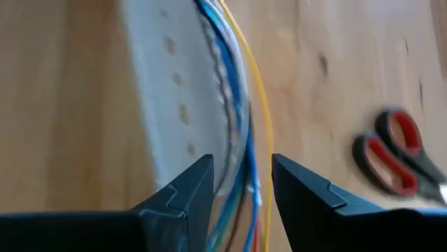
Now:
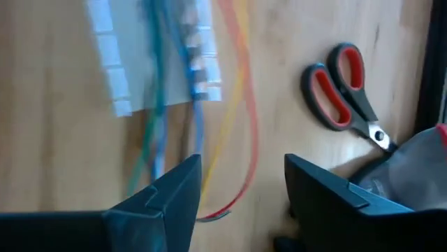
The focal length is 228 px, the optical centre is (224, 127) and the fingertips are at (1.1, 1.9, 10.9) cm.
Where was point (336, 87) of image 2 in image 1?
[394, 153]
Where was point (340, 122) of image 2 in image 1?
[404, 187]
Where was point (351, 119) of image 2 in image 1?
[417, 183]
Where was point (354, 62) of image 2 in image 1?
[406, 125]
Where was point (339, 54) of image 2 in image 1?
[388, 119]
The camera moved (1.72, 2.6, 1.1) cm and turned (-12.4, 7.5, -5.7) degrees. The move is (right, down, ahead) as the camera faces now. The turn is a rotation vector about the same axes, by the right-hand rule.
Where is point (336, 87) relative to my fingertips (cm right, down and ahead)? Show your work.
In image 1: (394, 153)
Lens distortion: small
Without the rotation = (394, 153) rotated by (12.4, -7.5, 5.7) degrees = (350, 117)
Parallax in y = 117 − 87 = 30 px
Pixels from centre = 117 − 127 = -10 px
Depth = (focal length × move down − pixels from centre × move ahead) ÷ parallax = (228 × 2.6 − (-10) × 1.1) ÷ 30 = (592.8 − (-11)) ÷ 30 = 603.8 ÷ 30 = 20.1 cm
Right of the camera = (x − centre x) × depth ÷ focal length = (336 − 224) × 20.1 ÷ 228 = 9.9 cm
Down from the camera = (y − centre y) × depth ÷ focal length = (87 − 127) × 20.1 ÷ 228 = -3.5 cm
Offset = (right, down, depth) − fingertips = (9.9, -3.5, 20.1) − (1.1, 1.9, 10.9) = (8.8, -5.4, 9.2) cm
If I closed now, would that point be between the fingertips? no
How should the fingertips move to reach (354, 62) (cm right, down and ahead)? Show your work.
In image 1: (406, 125)
Lens distortion: small
Without the rotation = (406, 125) rotated by (12.4, -7.5, 5.7) degrees = (366, 93)
Parallax in y = 93 − 62 = 31 px
Pixels from centre = 93 − 127 = -34 px
Depth = (focal length × move down − pixels from centre × move ahead) ÷ parallax = (228 × 2.6 − (-34) × 1.1) ÷ 31 = (592.8 − (-37.4)) ÷ 31 = 630.2 ÷ 31 = 20.3 cm
Right of the camera = (x − centre x) × depth ÷ focal length = (354 − 224) × 20.3 ÷ 228 = 11.6 cm
Down from the camera = (y − centre y) × depth ÷ focal length = (62 − 127) × 20.3 ÷ 228 = -5.8 cm
Offset = (right, down, depth) − fingertips = (11.6, -5.8, 20.3) − (1.1, 1.9, 10.9) = (10.5, -7.7, 9.4) cm
If I closed now, would that point be between the fingertips? no
